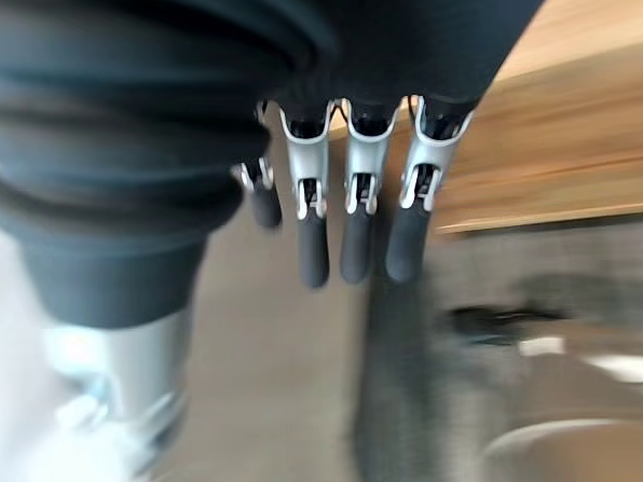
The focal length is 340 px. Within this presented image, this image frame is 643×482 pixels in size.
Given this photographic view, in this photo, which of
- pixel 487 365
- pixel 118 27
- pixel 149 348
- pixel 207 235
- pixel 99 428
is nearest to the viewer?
pixel 118 27

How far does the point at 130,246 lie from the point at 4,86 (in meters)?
0.03

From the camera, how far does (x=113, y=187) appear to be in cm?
6.0

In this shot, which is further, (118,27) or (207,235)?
(207,235)

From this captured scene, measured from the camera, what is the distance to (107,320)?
0.271 feet

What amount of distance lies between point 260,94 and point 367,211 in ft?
0.29

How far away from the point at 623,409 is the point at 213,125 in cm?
37.8

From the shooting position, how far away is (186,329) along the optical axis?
0.370ft

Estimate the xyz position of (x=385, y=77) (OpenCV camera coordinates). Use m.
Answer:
(0.013, -0.034, 0.073)

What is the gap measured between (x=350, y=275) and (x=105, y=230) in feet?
0.38

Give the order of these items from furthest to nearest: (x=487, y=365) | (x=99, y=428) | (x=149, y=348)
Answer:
(x=487, y=365) > (x=99, y=428) > (x=149, y=348)

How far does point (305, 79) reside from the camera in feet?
0.23

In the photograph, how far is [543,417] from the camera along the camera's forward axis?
28.8cm

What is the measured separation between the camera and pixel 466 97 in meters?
0.08

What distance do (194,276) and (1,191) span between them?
4.6 cm

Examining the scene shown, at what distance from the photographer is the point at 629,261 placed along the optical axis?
2.178ft

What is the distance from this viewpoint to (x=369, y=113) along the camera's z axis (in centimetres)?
11.3

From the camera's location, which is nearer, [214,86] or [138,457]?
[214,86]

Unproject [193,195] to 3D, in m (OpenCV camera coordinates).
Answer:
(-0.026, -0.009, 0.069)

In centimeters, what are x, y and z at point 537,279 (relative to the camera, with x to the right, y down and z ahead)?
(46.0, 8.4, 73.5)

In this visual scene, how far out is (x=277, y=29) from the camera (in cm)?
5.5

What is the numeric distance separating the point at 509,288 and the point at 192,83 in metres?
0.84

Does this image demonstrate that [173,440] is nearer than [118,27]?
No
